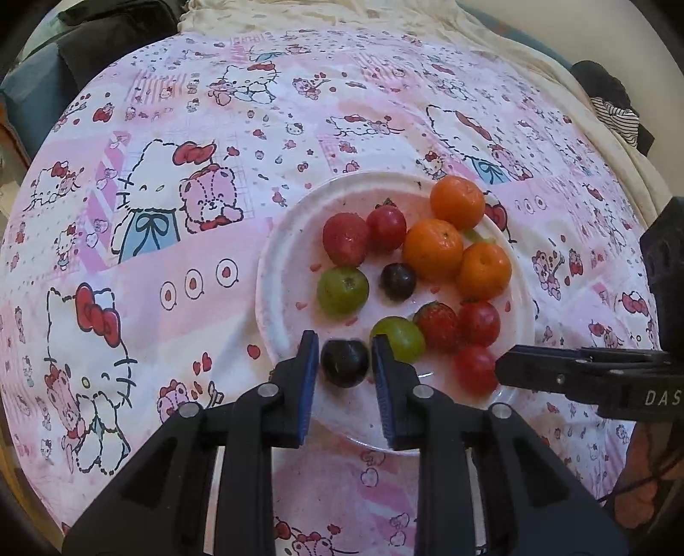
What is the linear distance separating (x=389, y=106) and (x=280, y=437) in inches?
12.92

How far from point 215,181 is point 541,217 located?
0.32 meters

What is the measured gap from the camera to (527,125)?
326 mm

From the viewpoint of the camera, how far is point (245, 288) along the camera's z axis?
5.78 inches

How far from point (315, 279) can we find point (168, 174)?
15.2 centimetres

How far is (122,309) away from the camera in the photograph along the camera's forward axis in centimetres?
12.5

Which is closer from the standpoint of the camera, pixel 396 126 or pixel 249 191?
pixel 249 191

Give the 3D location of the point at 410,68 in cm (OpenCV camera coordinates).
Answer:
(10.9, -33.9, 32.4)

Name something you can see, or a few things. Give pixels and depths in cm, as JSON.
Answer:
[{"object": "cartoon-cat bedsheet", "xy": [171, 128], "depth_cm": 19.3}]

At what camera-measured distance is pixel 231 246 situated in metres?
0.15

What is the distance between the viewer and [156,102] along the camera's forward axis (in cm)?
19.9

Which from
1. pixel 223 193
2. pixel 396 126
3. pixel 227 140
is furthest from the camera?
pixel 396 126

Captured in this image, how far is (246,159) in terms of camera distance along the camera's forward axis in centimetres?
19.0

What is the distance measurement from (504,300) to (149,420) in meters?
0.26

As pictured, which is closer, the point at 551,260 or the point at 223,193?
the point at 223,193

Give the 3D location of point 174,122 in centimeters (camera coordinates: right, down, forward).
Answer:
(-17.4, -15.7, 19.7)

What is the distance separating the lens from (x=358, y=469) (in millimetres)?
122

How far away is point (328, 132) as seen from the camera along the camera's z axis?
0.732ft
